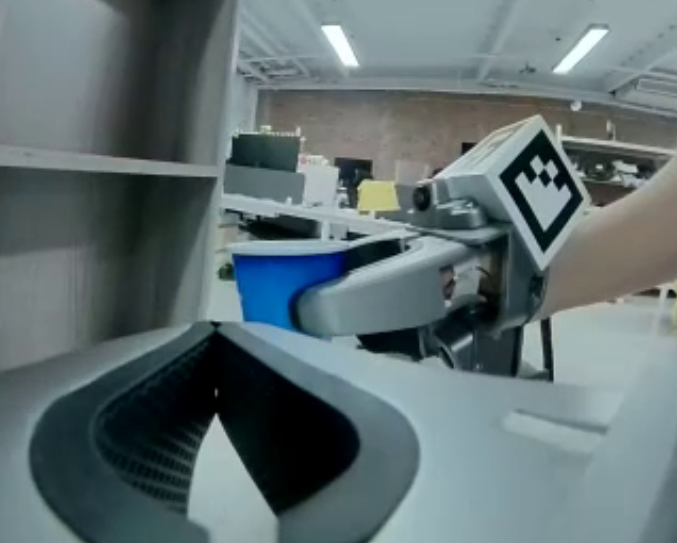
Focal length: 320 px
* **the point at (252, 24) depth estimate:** 290.9 centimetres
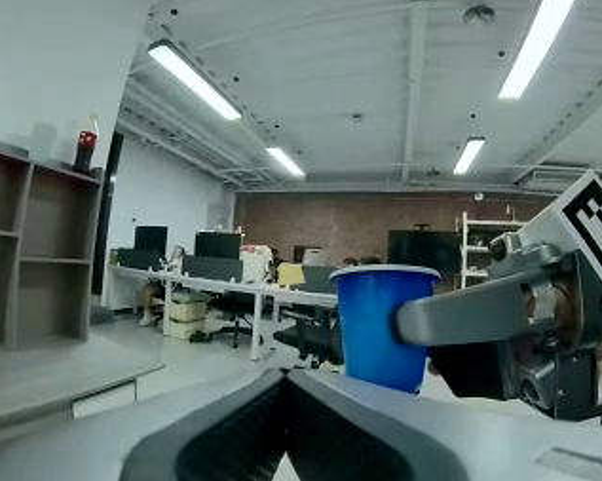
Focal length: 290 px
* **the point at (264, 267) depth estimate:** 294.2 centimetres
